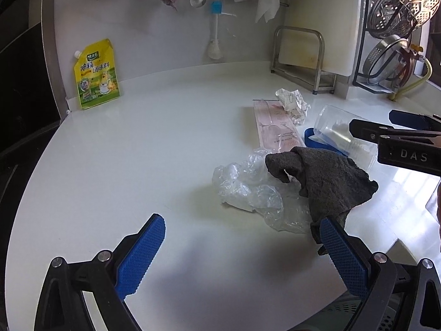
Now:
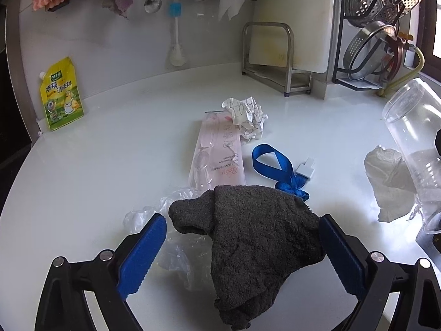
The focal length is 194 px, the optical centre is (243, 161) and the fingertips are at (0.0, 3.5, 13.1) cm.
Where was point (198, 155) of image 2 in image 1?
[262, 130]
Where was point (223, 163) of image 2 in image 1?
[283, 137]
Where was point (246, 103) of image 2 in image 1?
[294, 94]
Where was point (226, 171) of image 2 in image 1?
[287, 143]
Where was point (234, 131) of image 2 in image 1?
[285, 116]
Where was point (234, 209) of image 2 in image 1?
[314, 159]
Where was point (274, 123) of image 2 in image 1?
[310, 113]
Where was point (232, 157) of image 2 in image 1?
[291, 133]
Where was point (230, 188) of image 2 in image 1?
[306, 148]
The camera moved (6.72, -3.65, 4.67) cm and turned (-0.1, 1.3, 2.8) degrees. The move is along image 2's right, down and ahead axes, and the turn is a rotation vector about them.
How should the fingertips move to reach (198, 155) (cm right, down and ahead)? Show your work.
Same point in image 1: (262, 130)
Lens distortion: small
Without the rotation = (262, 130) rotated by (0.1, -1.3, -2.8) degrees = (256, 129)
Shift in x = 256 − 198 = 58 px
Pixels from centre = 256 − 243 = 13 px
Depth = (focal length × move right − pixels from centre × move ahead) ÷ shift = (194 × 6.72 − 13 × 4.67) ÷ 58 = (1303.68 − 60.71) ÷ 58 = 1242.97 ÷ 58 = 21.4 cm
Right of the camera = (x − centre x) × depth ÷ focal length = (198 − 243) × 21.4 ÷ 194 = -5.0 cm
Down from the camera = (y − centre y) × depth ÷ focal length = (155 − 161) × 21.4 ÷ 194 = -0.7 cm
From the fingertips = (right, down, depth) − fingertips = (-5.0, -0.7, 21.4) − (0.0, 3.5, 13.1) = (-5.0, -4.2, 8.3) cm
If I closed now, would that point be between the fingertips? no
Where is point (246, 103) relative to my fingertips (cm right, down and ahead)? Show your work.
Same point in image 1: (294, 94)
Lens distortion: too large to triangulate
Estimated depth ≈ 25.6 cm
Right of the camera ≈ 0.4 cm
Down from the camera ≈ -7.9 cm
From the fingertips = (right, down, depth) − fingertips = (0.4, -7.9, 25.6) − (0.0, 3.5, 13.1) = (0.4, -11.4, 12.5) cm
If I closed now, would that point be between the fingertips? no
